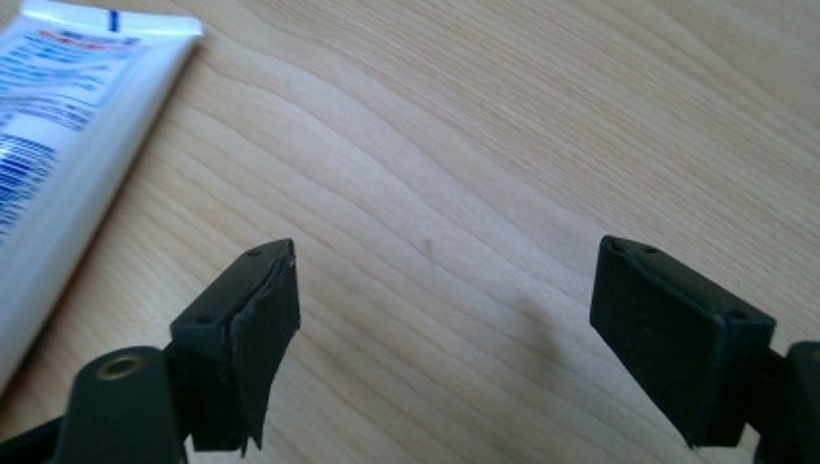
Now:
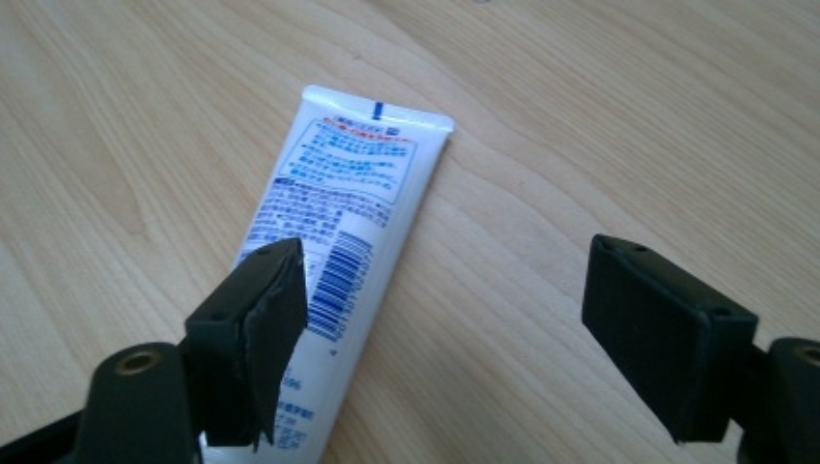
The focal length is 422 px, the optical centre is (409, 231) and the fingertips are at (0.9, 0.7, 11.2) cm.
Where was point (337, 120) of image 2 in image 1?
[60, 34]
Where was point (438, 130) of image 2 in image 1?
[181, 33]
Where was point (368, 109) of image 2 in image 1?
[103, 20]
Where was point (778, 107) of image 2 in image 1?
out of view
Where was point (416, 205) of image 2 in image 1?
[149, 112]
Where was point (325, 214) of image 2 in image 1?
out of view
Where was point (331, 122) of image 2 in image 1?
[50, 36]
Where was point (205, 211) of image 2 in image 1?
out of view
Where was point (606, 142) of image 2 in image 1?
[383, 29]
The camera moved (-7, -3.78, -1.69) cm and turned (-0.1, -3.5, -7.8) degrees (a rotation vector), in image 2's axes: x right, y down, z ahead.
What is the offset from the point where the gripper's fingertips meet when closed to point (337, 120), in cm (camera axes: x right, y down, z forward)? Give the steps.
Same point in image 1: (60, 34)
Lens distortion: small
Corrected for the turn = (60, 34) rotated by (0.1, 3.5, 7.8) degrees = (129, 0)
Shift in x = 129 - 337 = -208 px
Pixels from centre = 129 - 409 = -280 px
Depth = (focal length * move right - pixels from centre * move ahead) / shift = (422 * (-7) - (-280) * (-1.69)) / (-208) = (-2954 - 473.2) / (-208) = -3427.2 / (-208) = 16.5 cm
Right of the camera = (x - centre x) * depth / focal length = (337 - 409) * 16.5 / 422 = -2.8 cm
Down from the camera = (y - centre y) * depth / focal length = (120 - 231) * 16.5 / 422 = -4.3 cm
From the fingertips = (right, down, depth) - fingertips = (-2.8, -4.3, 16.5) - (0.9, 0.7, 11.2) = (-3.7, -5.0, 5.3) cm
Would closing now pinch that exact spot? no
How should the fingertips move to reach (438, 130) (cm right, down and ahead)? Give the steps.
Same point in image 1: (181, 33)
Lens distortion: small
Corrected for the turn = (181, 33) rotated by (0.1, 3.5, 7.8) degrees = (241, 11)
Shift in x = 241 - 438 = -197 px
Pixels from centre = 241 - 409 = -168 px
Depth = (focal length * move right - pixels from centre * move ahead) / shift = (422 * (-7) - (-168) * (-1.69)) / (-197) = (-2954 - 283.92) / (-197) = -3237.92 / (-197) = 16.4 cm
Right of the camera = (x - centre x) * depth / focal length = (438 - 409) * 16.4 / 422 = 1.1 cm
Down from the camera = (y - centre y) * depth / focal length = (130 - 231) * 16.4 / 422 = -3.9 cm
From the fingertips = (right, down, depth) - fingertips = (1.1, -3.9, 16.4) - (0.9, 0.7, 11.2) = (0.2, -4.6, 5.2) cm
Would closing now pinch that exact spot? no
